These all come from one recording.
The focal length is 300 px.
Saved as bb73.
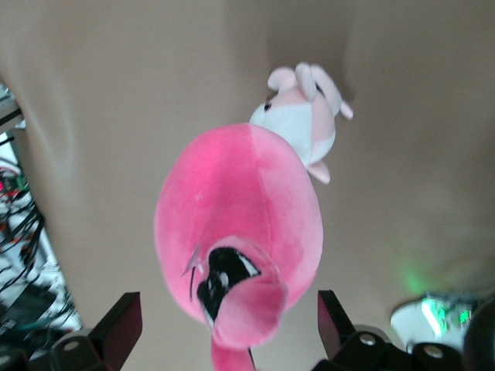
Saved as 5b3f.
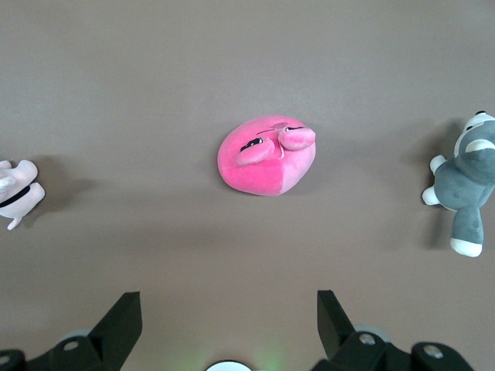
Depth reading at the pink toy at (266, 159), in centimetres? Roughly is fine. 50 cm.
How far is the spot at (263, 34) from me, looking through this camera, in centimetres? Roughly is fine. 61 cm.
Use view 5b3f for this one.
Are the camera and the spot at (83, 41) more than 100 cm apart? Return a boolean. False
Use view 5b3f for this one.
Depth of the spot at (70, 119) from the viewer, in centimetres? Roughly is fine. 63 cm.
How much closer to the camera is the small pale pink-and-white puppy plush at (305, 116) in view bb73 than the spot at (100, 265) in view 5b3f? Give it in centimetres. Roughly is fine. 31 cm.
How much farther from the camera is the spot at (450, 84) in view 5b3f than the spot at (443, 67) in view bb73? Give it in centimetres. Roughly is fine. 16 cm.
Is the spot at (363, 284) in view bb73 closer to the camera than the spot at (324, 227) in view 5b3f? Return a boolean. False
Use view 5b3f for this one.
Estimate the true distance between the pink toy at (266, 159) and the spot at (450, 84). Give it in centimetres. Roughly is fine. 45 cm.
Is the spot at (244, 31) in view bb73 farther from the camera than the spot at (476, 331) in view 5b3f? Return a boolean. False
